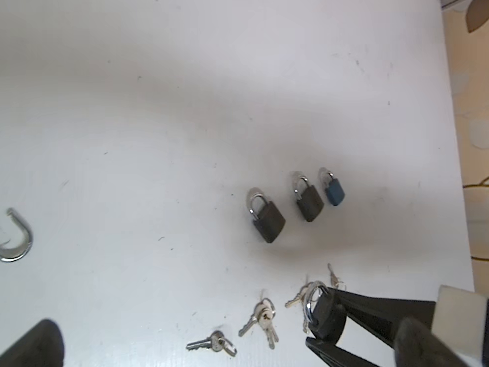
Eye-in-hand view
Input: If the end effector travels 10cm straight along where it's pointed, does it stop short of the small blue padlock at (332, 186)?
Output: Yes
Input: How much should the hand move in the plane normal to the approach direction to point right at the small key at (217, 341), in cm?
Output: You'd move 1.1cm left and 20.2cm down.
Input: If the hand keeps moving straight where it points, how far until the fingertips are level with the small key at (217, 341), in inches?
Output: Approx. 5.6in.
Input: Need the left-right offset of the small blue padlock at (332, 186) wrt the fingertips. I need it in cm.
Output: Just about 13.4cm right.
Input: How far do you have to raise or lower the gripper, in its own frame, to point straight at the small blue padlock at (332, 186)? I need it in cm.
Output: Move the gripper 14.2cm down.
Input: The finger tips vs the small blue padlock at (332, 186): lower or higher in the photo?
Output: The finger tips are lower in the photo.
